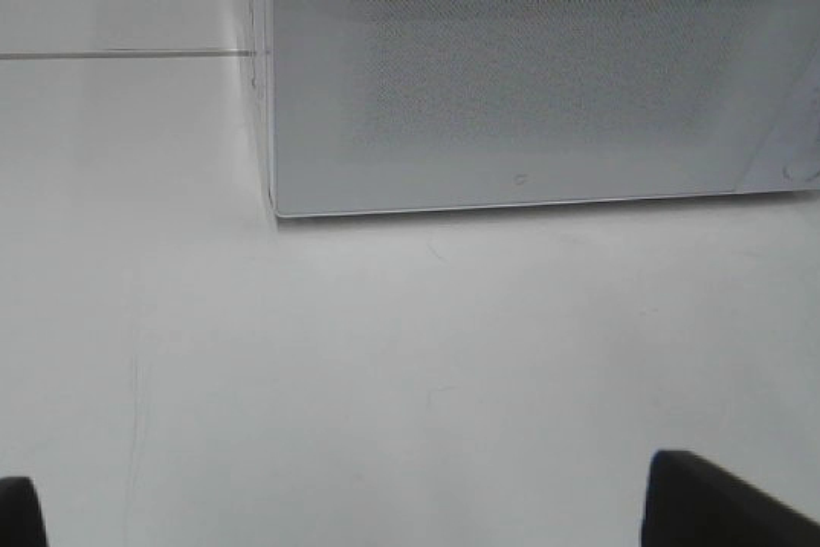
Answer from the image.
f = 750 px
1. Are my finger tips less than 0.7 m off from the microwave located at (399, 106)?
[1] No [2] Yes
[2]
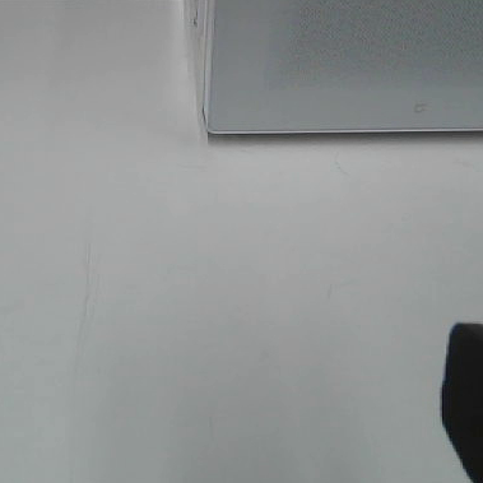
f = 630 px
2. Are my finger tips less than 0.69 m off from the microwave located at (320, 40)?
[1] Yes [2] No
[1]
